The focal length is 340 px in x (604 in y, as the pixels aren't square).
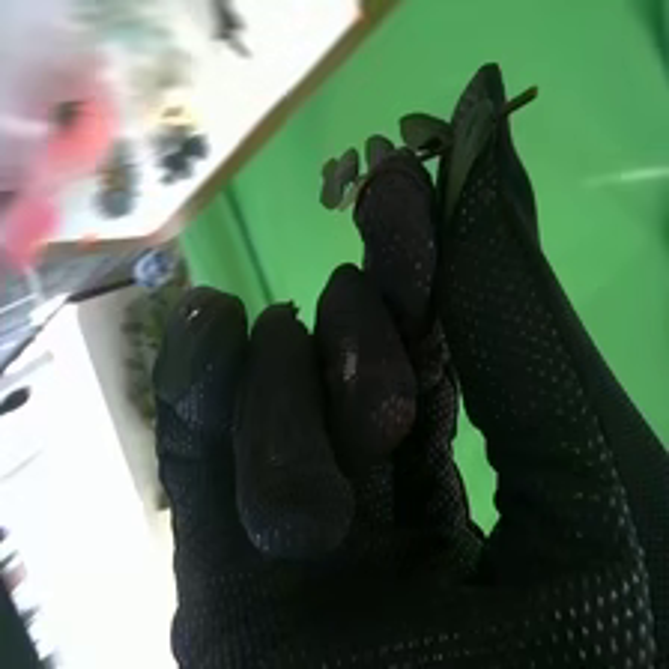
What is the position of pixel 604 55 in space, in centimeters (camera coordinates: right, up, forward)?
(82.4, 48.1, 103.2)

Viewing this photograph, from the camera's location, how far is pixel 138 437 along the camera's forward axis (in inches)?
108.16

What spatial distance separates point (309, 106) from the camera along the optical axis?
3.966 feet

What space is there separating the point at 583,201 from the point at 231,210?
1.25 meters

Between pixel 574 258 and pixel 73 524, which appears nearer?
pixel 574 258

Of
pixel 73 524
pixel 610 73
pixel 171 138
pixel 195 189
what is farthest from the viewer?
pixel 73 524

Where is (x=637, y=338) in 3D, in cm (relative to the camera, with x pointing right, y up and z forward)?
(101.6, -1.3, 113.3)

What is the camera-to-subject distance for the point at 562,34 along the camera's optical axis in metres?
1.05

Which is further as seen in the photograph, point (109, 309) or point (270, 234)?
point (109, 309)

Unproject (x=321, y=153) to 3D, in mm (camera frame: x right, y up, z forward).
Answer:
(-61, 365, 1226)

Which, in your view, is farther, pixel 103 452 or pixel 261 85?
pixel 103 452

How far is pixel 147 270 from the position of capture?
272.0cm

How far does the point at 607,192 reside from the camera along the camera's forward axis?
42.73 inches

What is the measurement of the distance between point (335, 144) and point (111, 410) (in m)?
2.42

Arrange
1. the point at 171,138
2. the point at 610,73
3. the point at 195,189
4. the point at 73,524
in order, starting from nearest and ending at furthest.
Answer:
the point at 171,138 < the point at 195,189 < the point at 610,73 < the point at 73,524

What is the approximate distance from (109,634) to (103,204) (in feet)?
10.53

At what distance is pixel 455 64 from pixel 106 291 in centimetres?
274.5

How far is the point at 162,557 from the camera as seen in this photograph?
9.069 ft

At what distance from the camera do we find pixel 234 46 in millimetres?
277

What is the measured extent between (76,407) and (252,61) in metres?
3.01

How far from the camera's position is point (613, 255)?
3.635 feet

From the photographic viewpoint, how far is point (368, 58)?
1.15 m

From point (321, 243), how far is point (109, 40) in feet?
3.60
